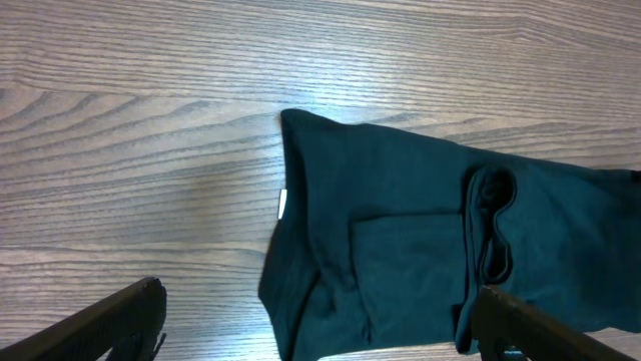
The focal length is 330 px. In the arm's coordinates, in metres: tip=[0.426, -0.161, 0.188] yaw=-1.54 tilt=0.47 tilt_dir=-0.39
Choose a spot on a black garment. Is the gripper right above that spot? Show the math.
Black garment: pixel (424, 217)
Where the gripper would land: (276, 212)
Gap right in the picture ≈ 0.134 m
Gap up in the picture ≈ -0.004 m
Picture right, in the arm's axes = (cos(yaw), sin(yaw)) = (cos(-1.54), sin(-1.54)) = (0.031, -1.000)
Picture up, in the arm's axes = (-sin(yaw), cos(yaw)) = (1.000, 0.031)
Move = gap right × picture right + gap up × picture up = 0.134 × (0.031, -1.000) + (-0.004) × (1.000, 0.031) = (0.000, -0.134) m
Target = tip + move = (0.426, -0.161) + (0.000, -0.134) = (0.426, -0.295) m
Length of the move = √(0.000² + (-0.134)²) = 0.134 m
Lined up (within 0.02 m)? 0.134 ≥ 0.02, so no
